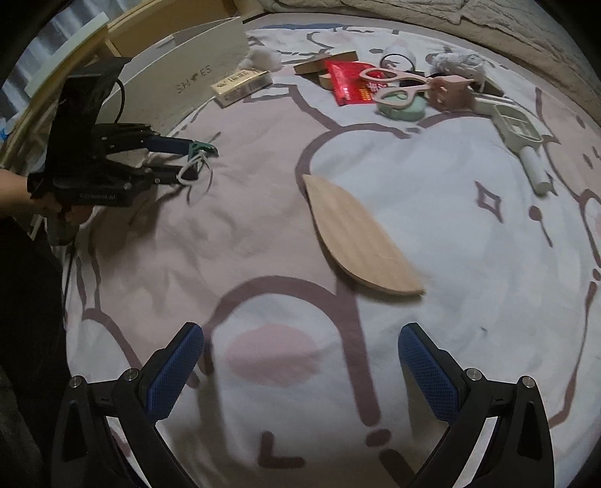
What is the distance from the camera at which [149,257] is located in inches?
6.42

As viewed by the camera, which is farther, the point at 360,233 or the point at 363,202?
the point at 363,202

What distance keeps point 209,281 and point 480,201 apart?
0.632 ft

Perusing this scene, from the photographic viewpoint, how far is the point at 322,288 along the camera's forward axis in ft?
0.42

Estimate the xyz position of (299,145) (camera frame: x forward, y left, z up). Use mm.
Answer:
(172, 2, 91)

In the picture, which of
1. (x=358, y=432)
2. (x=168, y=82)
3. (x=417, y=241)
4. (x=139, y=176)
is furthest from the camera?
(x=168, y=82)

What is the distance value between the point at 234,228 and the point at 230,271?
0.03 m

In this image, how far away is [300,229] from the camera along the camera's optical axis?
0.14 metres

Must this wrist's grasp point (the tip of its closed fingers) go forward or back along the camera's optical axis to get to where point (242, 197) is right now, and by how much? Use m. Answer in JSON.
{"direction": "forward", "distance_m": 0.031}

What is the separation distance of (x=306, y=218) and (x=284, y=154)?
0.217ft

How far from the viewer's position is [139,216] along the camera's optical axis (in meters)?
0.19

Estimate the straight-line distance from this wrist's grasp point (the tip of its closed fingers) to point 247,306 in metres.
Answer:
0.03

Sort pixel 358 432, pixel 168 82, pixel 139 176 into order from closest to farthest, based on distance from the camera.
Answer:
pixel 358 432 → pixel 139 176 → pixel 168 82

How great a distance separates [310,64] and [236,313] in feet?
0.89

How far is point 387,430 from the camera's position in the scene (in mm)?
89

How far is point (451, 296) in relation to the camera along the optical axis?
0.11 metres

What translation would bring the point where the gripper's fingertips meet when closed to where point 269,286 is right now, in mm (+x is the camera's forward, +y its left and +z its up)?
(3, 20, 20)

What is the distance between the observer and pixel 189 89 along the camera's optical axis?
23.8cm

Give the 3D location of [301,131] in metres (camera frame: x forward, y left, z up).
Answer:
(0.180, 0.001, 0.110)

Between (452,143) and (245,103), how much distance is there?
0.763 ft

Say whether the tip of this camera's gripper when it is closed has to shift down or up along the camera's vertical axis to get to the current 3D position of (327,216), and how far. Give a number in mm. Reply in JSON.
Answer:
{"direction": "up", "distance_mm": 60}

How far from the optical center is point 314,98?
20.1 cm

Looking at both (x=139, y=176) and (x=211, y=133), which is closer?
(x=139, y=176)

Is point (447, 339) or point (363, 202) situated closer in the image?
point (447, 339)

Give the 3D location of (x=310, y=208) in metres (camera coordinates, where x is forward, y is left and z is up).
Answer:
(0.146, -0.005, 0.032)

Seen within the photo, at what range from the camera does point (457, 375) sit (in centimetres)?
6.2
